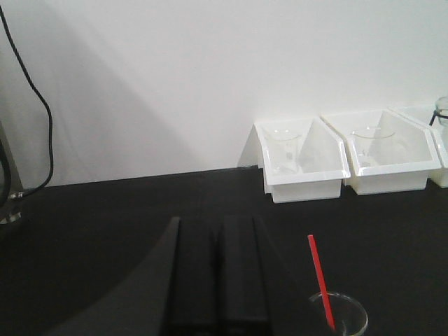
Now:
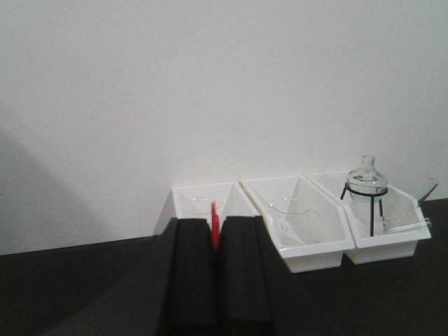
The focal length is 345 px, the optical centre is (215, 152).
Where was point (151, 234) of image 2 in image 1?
[235, 166]
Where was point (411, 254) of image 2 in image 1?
out of view
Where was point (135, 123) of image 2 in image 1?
[221, 61]
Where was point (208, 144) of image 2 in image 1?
[290, 79]
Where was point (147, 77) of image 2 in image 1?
[232, 15]
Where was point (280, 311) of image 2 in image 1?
on the gripper
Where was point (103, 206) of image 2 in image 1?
[195, 139]
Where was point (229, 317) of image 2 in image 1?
on the gripper
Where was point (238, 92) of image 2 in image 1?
[320, 25]
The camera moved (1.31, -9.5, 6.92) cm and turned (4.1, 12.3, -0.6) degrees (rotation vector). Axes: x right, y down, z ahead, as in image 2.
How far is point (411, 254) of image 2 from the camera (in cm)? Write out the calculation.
Same point in image 1: out of view, so can't triangulate
Depth by eye ≈ 69.7 cm
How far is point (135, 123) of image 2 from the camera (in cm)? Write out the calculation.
Same point in image 1: (221, 61)
Lens distortion: small
Corrected for the turn = (221, 61) rotated by (-4.1, -12.3, 0.6) degrees = (147, 85)
Parallax in y = 85 - 123 = -38 px
Pixels from centre = 85 - 152 = -67 px
Depth = (focal length * move down - pixels from centre * move ahead) / parallax = (345 * (-9.5) - (-67) * 6.92) / (-38) = (-3277.5 - (-463.64)) / (-38) = -2813.86 / (-38) = 74.0 cm
